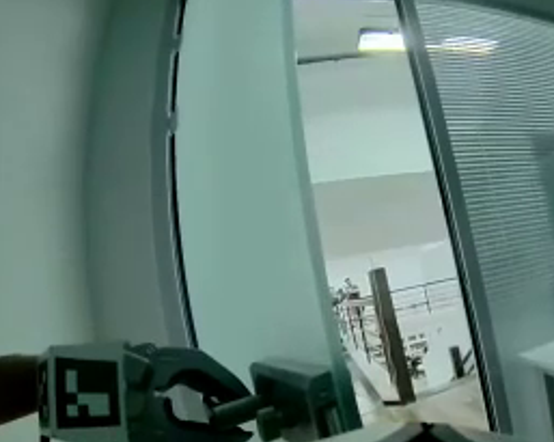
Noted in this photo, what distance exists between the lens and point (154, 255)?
1.045 m

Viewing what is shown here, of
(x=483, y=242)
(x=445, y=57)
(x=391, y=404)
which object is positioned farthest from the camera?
(x=391, y=404)

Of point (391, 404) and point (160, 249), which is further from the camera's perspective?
point (391, 404)

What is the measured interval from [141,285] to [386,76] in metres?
3.021

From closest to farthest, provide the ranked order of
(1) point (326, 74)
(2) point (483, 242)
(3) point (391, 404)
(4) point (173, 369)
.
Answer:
(4) point (173, 369), (2) point (483, 242), (3) point (391, 404), (1) point (326, 74)

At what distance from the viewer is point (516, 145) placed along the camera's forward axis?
3.365ft

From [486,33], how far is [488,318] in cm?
125.7

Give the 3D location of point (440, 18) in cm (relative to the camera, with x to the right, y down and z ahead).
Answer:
(61.5, -91.1, 118.9)

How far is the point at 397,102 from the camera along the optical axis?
3.022m

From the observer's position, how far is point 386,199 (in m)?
2.994

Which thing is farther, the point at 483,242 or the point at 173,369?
the point at 483,242

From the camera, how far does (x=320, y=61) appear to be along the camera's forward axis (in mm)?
3200

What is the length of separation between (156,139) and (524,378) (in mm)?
1503

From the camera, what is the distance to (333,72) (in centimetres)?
315.7

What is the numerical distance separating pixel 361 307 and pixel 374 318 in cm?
16.6

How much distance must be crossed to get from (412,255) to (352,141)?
1.237 m

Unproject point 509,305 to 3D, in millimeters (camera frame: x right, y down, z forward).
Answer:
(778, 291, 892)

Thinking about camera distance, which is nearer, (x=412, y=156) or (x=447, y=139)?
(x=447, y=139)

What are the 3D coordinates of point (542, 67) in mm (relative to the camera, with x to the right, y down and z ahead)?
(1125, -776, 1099)

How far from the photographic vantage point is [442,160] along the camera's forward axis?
103.2 cm

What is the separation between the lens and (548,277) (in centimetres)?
89.2

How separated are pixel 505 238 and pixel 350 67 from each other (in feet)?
8.954

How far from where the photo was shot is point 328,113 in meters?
3.067
